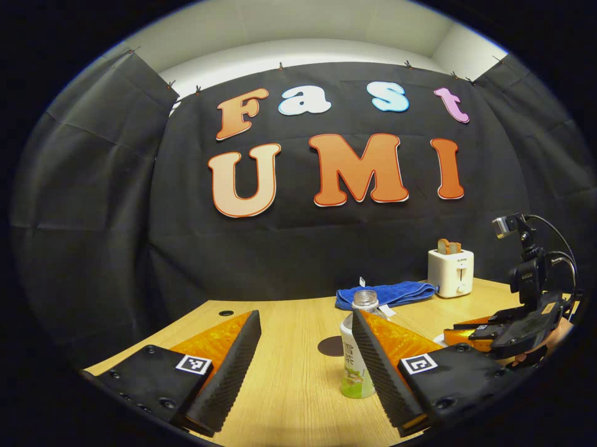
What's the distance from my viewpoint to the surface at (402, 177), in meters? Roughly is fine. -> 0.69 m, roughly.
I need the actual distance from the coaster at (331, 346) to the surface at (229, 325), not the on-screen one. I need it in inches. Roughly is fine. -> About 15 in apart.
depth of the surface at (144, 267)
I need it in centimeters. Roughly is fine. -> About 63 cm.
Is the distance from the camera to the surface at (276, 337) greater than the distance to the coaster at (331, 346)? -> yes
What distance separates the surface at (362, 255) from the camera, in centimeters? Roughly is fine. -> The surface at (362, 255) sits about 71 cm away.
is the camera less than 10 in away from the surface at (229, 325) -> yes
